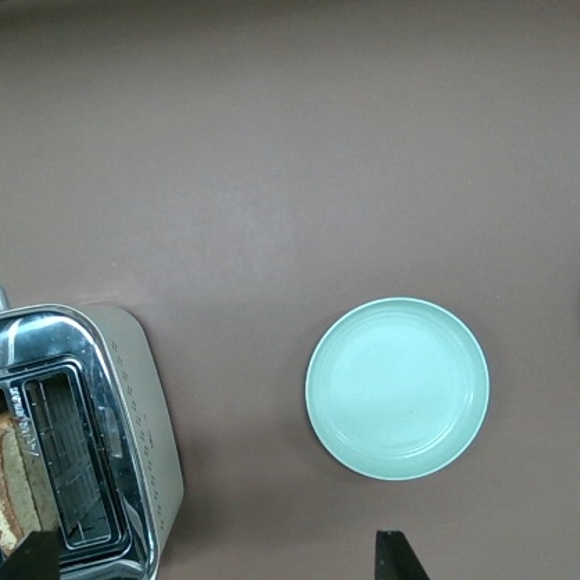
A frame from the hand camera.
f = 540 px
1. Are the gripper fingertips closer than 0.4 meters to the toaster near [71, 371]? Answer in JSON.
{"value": true}
